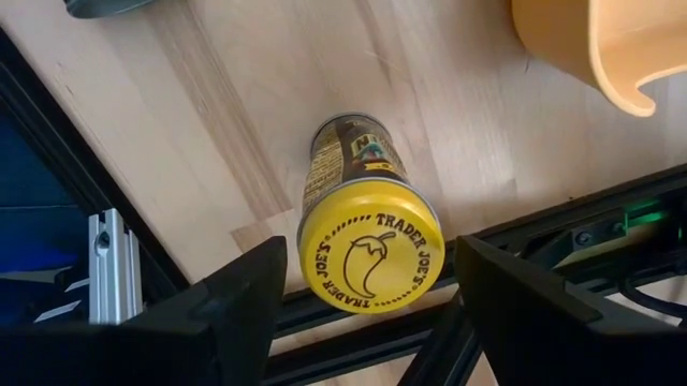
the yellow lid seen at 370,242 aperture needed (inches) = 1.7
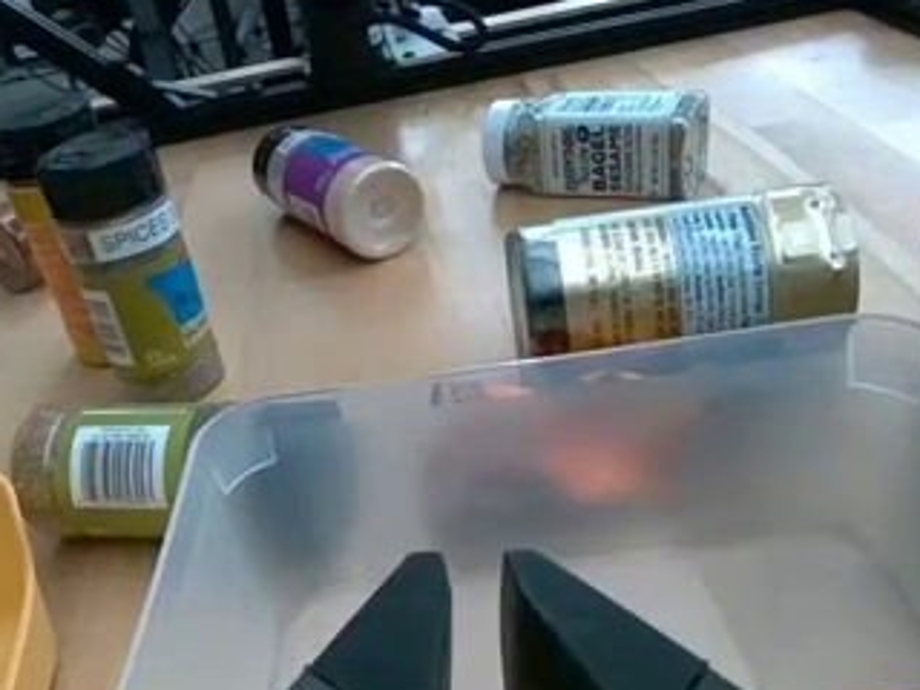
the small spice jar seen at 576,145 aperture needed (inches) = 2.1
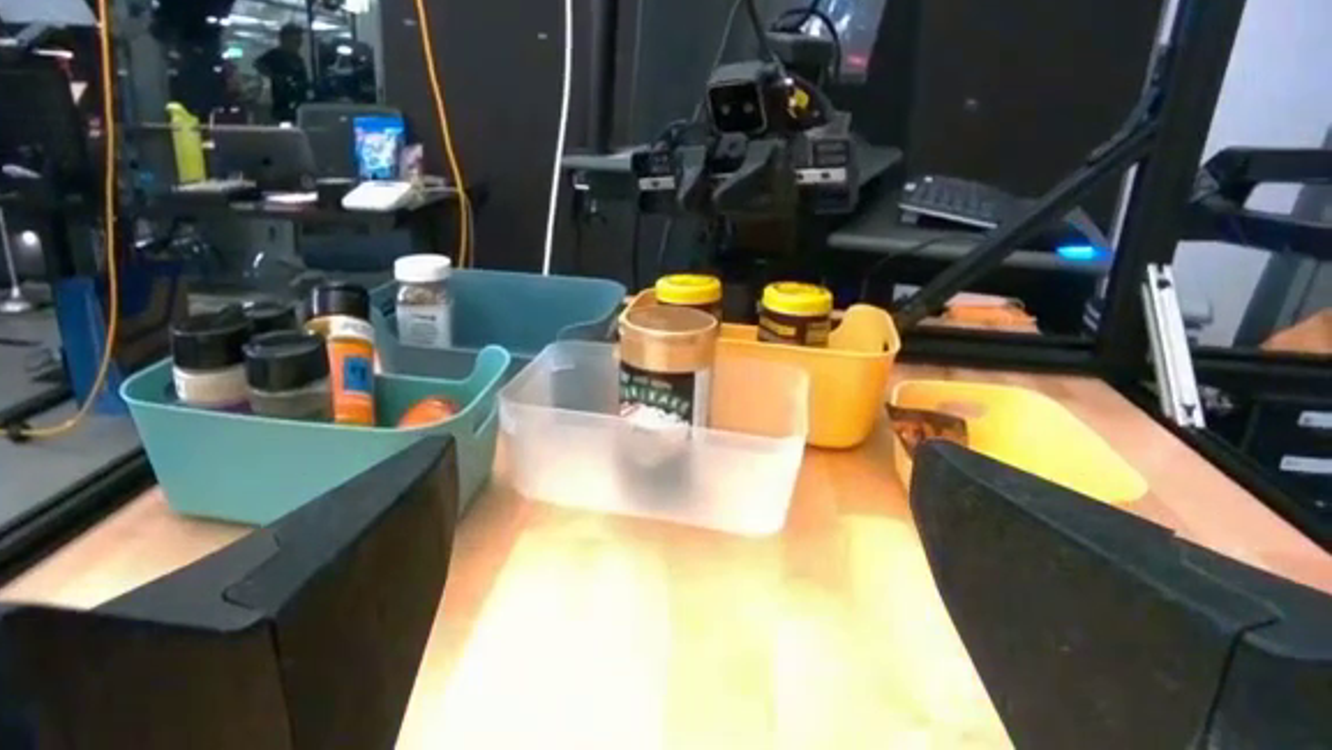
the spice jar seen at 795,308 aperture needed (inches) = 1.9
